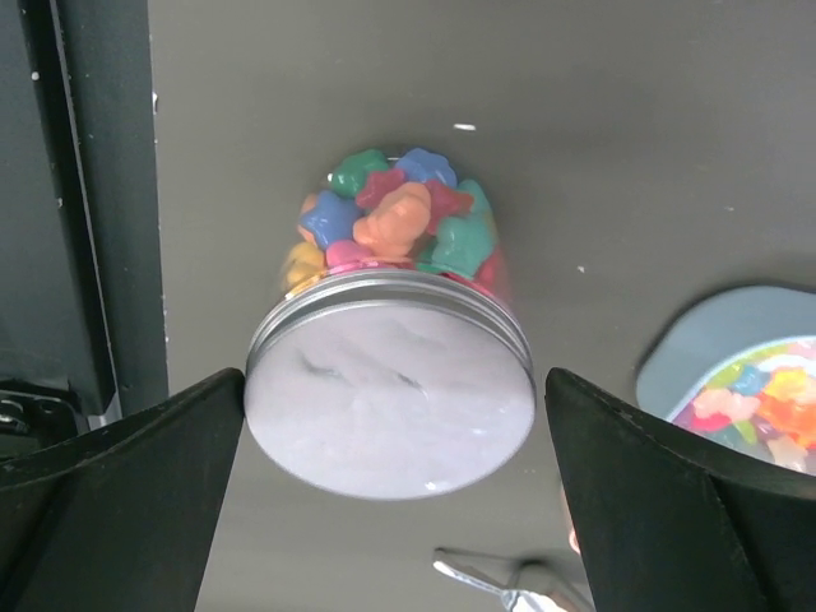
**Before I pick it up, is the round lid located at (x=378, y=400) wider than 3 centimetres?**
Yes.

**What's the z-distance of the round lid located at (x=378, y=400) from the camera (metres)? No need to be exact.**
0.14 metres.

